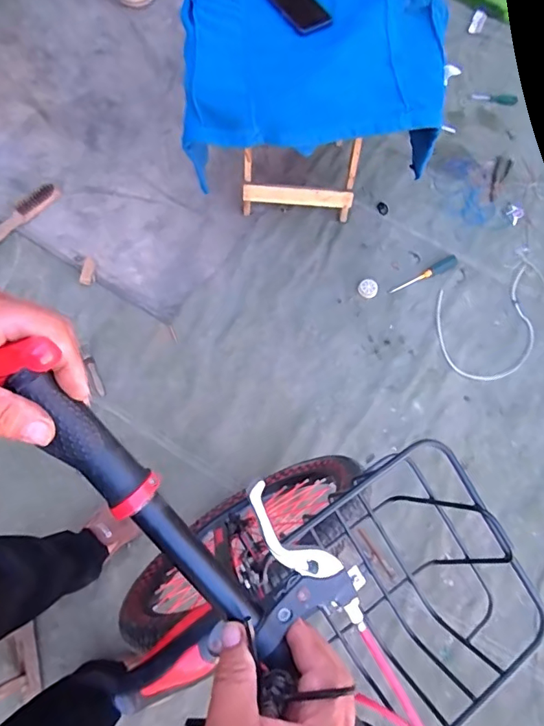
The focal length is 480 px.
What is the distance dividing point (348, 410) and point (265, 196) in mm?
612

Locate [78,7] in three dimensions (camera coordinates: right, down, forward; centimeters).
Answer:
(-62.8, -115.5, 157.6)

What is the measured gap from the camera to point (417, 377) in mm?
1249

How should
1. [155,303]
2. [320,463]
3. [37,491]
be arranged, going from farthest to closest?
1. [155,303]
2. [37,491]
3. [320,463]

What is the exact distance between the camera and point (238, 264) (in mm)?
1339

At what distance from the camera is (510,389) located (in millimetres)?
1218

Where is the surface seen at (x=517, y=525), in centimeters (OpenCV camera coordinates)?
(57.6, 38.1, 114.0)

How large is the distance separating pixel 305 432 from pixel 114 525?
48.9 centimetres

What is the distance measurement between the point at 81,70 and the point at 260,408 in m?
1.235

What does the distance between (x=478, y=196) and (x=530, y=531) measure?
90.1 cm

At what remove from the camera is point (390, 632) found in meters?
1.101

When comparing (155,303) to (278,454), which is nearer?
(278,454)

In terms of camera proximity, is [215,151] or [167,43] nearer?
[215,151]

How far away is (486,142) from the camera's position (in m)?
1.432

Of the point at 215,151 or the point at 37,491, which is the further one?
the point at 215,151

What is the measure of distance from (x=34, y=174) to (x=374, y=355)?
112.5 cm

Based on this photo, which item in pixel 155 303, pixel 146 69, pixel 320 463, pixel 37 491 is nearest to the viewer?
pixel 320 463

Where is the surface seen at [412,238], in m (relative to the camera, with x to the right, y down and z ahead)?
(0.393, -0.349, 1.359)

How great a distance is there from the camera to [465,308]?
130.2cm

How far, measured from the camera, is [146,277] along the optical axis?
133.9cm

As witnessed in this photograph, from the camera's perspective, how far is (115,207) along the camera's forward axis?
140.3 centimetres

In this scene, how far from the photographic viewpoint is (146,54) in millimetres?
1537

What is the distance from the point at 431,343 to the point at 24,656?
1174 millimetres
